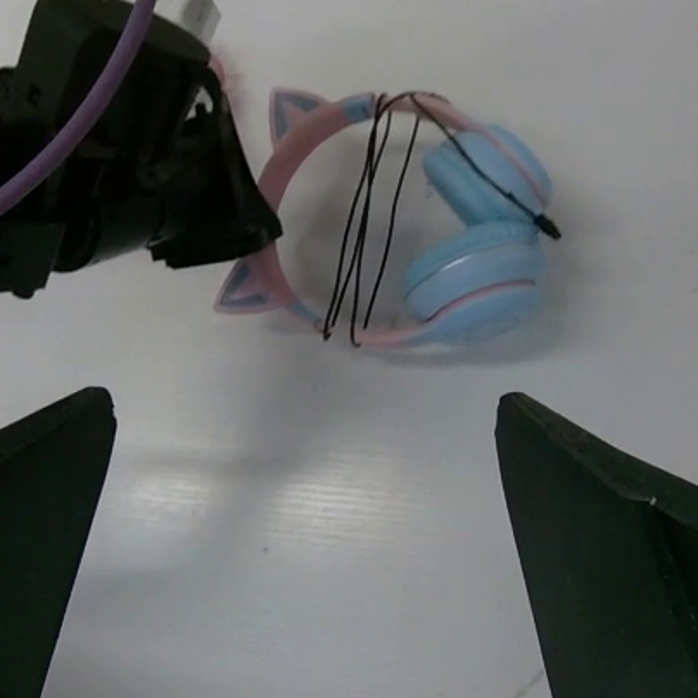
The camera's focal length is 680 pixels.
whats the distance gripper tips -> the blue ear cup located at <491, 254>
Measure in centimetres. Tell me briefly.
Looks like 26.8 cm.
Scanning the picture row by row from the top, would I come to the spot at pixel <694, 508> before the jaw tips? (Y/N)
N.
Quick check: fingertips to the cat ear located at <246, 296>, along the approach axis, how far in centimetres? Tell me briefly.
23.1 cm ahead.
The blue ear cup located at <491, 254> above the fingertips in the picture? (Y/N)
Y.
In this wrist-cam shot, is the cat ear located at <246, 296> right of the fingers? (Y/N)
N
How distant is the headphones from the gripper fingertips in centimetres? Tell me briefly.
I estimate 26.7 cm.
